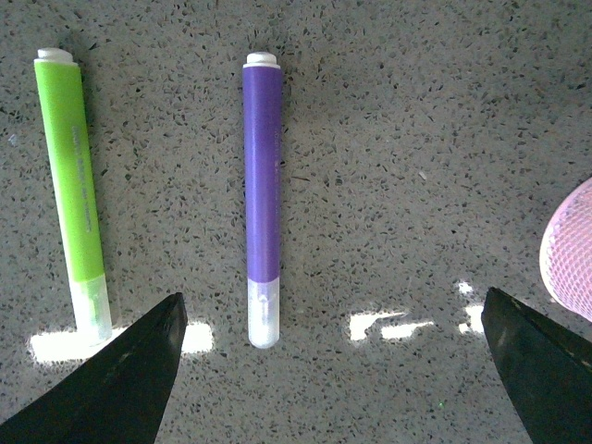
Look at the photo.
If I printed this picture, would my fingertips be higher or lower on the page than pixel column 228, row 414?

Higher.

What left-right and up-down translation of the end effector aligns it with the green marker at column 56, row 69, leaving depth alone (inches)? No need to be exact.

Left: 4 in and up: 2 in.

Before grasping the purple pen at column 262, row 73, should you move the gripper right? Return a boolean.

False

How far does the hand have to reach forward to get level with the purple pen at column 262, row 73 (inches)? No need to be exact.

3 in.

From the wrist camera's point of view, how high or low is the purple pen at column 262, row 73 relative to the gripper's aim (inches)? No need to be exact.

Up: 2 in.

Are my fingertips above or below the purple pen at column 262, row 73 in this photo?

Below.

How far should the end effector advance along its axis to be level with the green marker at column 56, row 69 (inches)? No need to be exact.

3 in.

